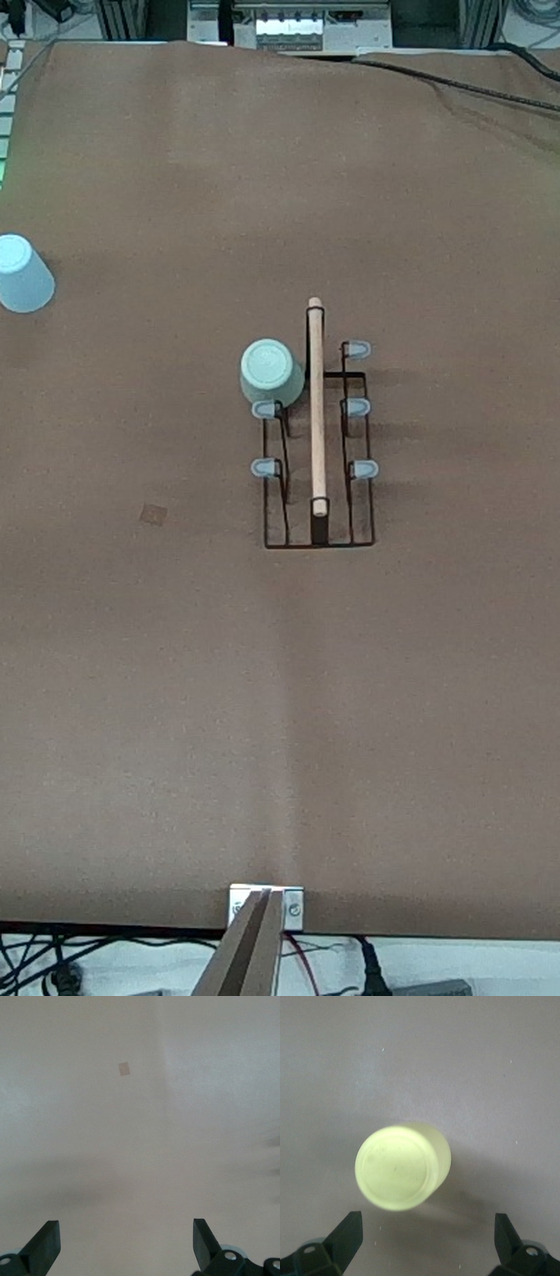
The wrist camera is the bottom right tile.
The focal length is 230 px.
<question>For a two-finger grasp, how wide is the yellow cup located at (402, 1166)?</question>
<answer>5.5 cm</answer>
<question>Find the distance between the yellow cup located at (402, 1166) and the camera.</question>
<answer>14.3 cm</answer>
